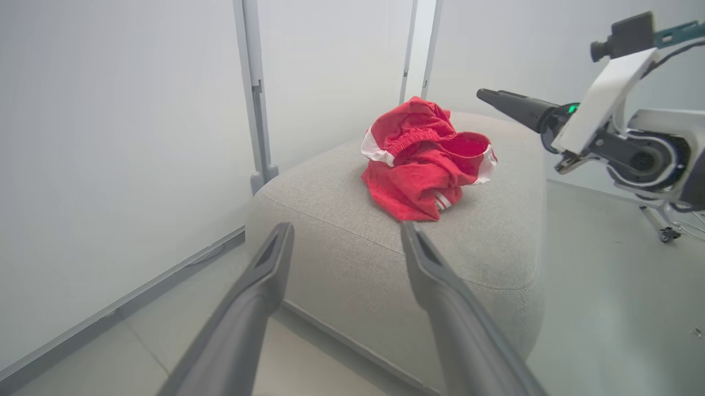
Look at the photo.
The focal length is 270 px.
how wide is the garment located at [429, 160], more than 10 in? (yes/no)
No
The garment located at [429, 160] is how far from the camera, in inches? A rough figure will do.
16 in
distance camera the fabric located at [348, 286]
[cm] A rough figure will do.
44 cm
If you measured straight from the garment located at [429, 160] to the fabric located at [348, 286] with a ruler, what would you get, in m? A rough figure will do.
0.24 m
